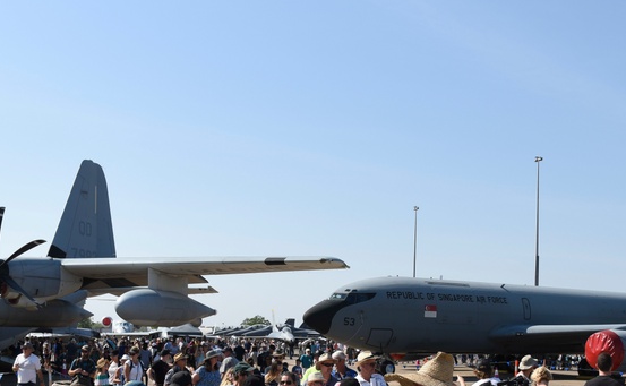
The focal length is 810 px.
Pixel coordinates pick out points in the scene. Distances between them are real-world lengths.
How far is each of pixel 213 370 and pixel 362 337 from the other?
40.5ft

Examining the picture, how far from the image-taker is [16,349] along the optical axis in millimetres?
32334

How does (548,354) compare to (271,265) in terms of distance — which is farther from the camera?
(548,354)

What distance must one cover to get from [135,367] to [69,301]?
11.3m

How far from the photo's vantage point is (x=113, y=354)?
87.7ft

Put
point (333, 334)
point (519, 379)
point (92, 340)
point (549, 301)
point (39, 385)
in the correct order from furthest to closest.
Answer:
point (92, 340) → point (549, 301) → point (333, 334) → point (39, 385) → point (519, 379)

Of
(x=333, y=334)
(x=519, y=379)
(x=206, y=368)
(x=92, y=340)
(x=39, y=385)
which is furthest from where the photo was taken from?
(x=92, y=340)

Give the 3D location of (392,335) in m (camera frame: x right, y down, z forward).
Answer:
(2.60, 4.69, 26.13)

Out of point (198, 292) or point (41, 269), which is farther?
point (198, 292)

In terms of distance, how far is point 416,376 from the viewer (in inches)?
183

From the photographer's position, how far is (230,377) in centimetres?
908

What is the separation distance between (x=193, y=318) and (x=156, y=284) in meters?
1.45

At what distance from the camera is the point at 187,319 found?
2166 centimetres

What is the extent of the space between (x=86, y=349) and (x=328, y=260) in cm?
2055

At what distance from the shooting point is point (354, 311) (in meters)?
25.3

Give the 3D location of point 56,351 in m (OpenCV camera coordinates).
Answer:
(-11.46, 7.09, 35.93)

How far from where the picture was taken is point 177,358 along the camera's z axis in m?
14.1

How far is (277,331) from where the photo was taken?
69224 mm

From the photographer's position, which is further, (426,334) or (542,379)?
(426,334)

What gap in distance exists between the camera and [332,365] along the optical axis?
11269mm

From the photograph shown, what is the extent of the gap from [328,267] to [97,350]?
2065 cm

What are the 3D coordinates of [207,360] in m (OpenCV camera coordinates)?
(-1.79, 2.85, 13.59)

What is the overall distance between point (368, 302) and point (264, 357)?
520 cm
